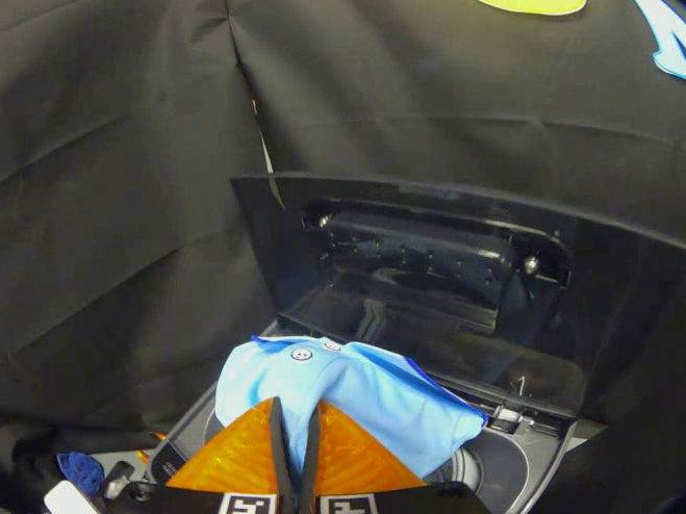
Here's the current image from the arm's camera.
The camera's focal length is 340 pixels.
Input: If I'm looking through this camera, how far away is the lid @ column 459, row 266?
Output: 201mm
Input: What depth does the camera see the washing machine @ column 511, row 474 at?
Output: 234mm
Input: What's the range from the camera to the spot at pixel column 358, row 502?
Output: 61mm
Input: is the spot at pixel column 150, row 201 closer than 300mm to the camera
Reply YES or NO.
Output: NO
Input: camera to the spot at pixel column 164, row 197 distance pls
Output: 657mm
